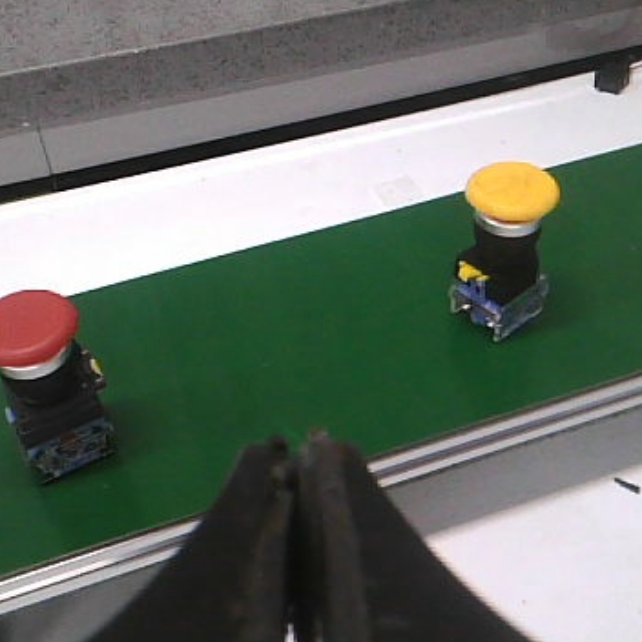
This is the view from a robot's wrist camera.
how far is it the round glossy red mushroom-cap button at column 24, row 329 to the large yellow button at column 506, row 190
198 millimeters

How wide does the hand have to open to take the large yellow button at column 506, row 190?
37 millimeters

What's the z-distance of the large yellow button at column 506, row 190 from the camera?
369 millimeters

